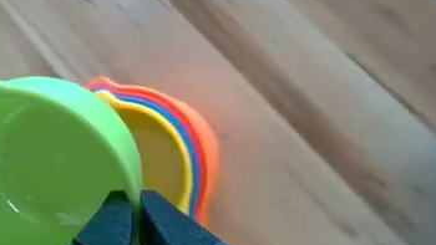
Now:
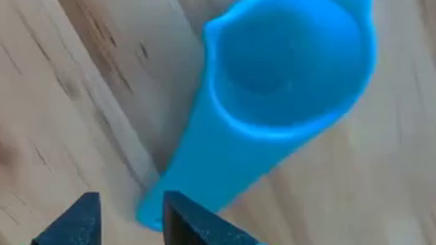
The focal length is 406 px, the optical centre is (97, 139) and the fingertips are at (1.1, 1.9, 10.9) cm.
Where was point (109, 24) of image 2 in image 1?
[376, 172]
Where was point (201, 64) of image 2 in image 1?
out of view
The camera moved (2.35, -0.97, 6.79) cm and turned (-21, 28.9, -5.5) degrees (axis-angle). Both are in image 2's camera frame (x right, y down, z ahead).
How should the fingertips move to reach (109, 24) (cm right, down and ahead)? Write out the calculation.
In image 1: (376, 172)
Lens distortion: small, but the parallax is too slight for a reliable depth
Depth by eye ≈ 17.5 cm
Right of the camera = (x - centre x) × depth / focal length = (109 - 97) × 17.5 / 406 = 0.5 cm
Down from the camera = (y - centre y) × depth / focal length = (24 - 139) × 17.5 / 406 = -5.0 cm
Offset = (right, down, depth) - fingertips = (0.5, -5.0, 17.5) - (1.1, 1.9, 10.9) = (-0.6, -6.9, 6.6) cm
Is that point where the fingertips would close? no
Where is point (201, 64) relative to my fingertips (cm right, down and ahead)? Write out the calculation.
In image 1: out of view, so can't triangulate
Depth by eye ≈ 18.2 cm
Right of the camera = (x - centre x) × depth / focal length = (201 - 97) × 18.2 / 406 = 4.7 cm
Down from the camera = (y - centre y) × depth / focal length = (64 - 139) × 18.2 / 406 = -3.4 cm
Offset = (right, down, depth) - fingertips = (4.7, -3.4, 18.2) - (1.1, 1.9, 10.9) = (3.6, -5.3, 7.3) cm
Is that point where the fingertips would close? no
